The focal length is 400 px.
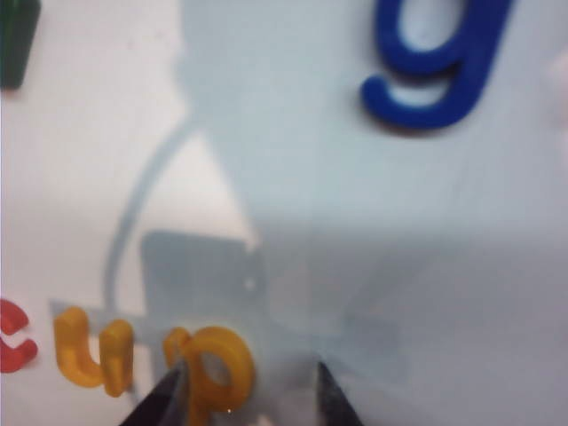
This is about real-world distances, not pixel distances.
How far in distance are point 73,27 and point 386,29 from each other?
69mm

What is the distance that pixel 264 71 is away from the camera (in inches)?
3.33

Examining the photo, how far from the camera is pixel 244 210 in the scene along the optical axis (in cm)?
9.6

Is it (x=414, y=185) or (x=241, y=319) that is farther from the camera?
(x=241, y=319)

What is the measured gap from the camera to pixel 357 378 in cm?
10.3

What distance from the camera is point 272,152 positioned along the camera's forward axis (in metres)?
0.090

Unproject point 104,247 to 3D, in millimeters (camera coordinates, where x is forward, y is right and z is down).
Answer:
(109, -50, 10)

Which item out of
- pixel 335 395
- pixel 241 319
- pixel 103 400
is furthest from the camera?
pixel 103 400

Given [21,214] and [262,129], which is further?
[21,214]

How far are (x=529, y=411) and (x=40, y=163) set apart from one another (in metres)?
0.135

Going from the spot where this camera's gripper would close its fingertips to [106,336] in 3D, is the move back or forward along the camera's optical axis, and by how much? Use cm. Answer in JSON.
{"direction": "forward", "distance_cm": 1.8}

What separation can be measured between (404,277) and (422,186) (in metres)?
0.021

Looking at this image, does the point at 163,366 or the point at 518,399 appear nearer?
the point at 518,399

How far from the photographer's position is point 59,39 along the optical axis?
9.3cm

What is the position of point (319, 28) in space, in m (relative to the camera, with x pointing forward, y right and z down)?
(0.079, 0.006, -0.036)

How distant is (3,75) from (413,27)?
0.092 m

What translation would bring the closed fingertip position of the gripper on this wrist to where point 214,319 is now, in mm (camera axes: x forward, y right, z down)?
(12, -11, -9)

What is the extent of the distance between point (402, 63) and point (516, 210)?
37 millimetres

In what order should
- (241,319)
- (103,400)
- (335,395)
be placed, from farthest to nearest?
1. (103,400)
2. (241,319)
3. (335,395)

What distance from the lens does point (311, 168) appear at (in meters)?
0.089

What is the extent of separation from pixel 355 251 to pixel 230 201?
3.2 cm

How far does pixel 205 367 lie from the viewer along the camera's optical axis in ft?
0.365

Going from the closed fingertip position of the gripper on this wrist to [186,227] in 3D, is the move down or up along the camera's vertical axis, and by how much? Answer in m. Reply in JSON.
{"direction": "up", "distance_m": 0.033}

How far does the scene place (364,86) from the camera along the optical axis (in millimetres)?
79

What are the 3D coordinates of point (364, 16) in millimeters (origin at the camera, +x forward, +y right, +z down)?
(77, 14, -37)

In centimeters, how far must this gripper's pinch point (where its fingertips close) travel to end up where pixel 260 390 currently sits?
1.9

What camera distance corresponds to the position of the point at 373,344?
0.099 meters
